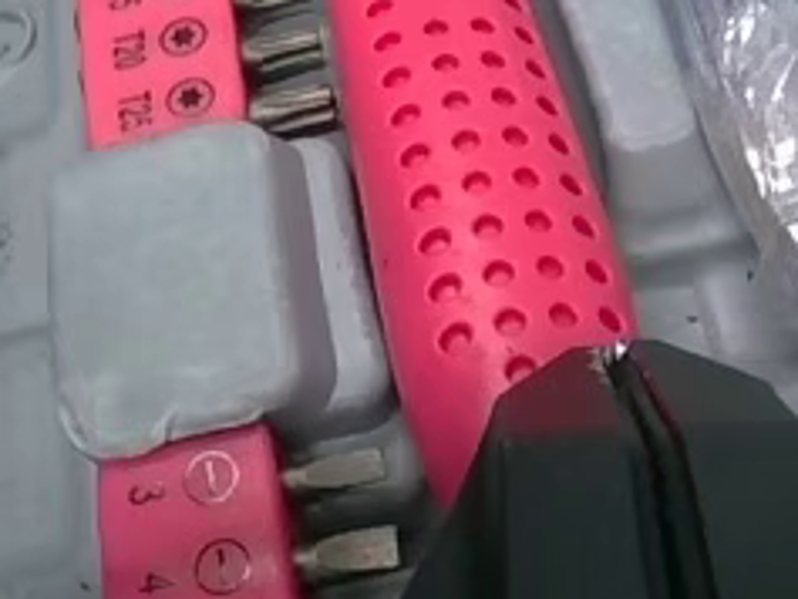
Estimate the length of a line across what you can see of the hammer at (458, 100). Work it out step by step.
Physical span ≈ 2.1 cm
Opposite edges: (346, 125), (560, 78)
Apparent span = √((560 - 346)² + (125 - 78)²) = 219 px
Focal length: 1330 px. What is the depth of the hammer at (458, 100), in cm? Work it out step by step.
Distance from the camera = focal length × physical span / apparent span = 1330 × 2.1 / 219 = 12.8 cm
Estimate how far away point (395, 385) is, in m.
0.12
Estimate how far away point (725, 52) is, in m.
0.13
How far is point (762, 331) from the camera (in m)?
0.13
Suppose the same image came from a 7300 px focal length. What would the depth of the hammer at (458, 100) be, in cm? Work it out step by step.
Distance from the camera = focal length × physical span / apparent span = 7300 × 2.1 / 219 = 70.0 cm
